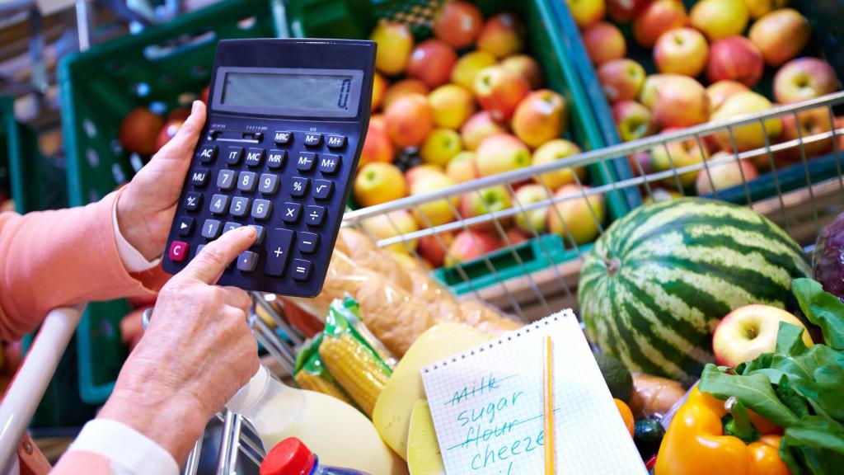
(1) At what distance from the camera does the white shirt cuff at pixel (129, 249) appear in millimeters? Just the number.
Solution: 946
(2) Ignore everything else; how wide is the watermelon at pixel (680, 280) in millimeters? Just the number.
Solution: 212
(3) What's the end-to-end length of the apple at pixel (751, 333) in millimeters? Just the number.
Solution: 75
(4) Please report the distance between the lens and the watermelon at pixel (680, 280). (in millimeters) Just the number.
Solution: 991
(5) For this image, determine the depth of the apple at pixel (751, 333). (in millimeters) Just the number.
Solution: 877
